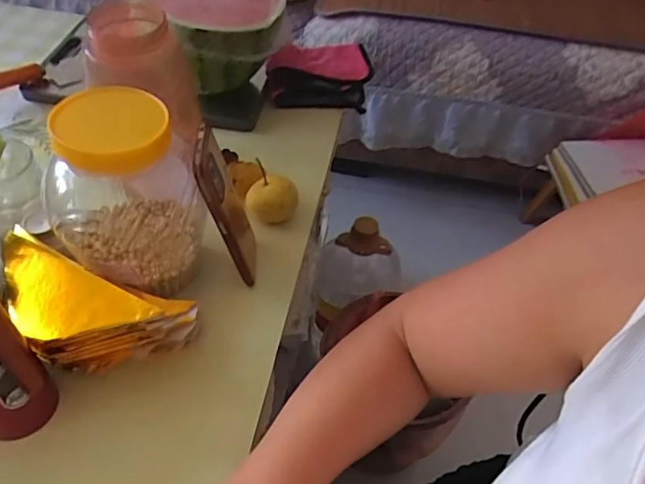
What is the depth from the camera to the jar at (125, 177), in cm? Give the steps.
Edges: (124, 86), (124, 285)
Real size across the line of sight ≈ 19.1 cm
Size in pixels = 285 − 86 = 199 px
Focal length ≈ 530 px
Depth = focal length × real size / size in pixels = 530 × 19.1 / 199 = 50.9 cm
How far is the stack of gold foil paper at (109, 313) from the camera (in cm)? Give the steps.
Edges: (2, 252), (192, 335)
Real size across the line of sight ≈ 19.2 cm
Size in pixels = √((192 − 2)² + (335 − 252)²) = 207 px
Depth = focal length × real size / size in pixels = 530 × 19.2 / 207 = 49.2 cm
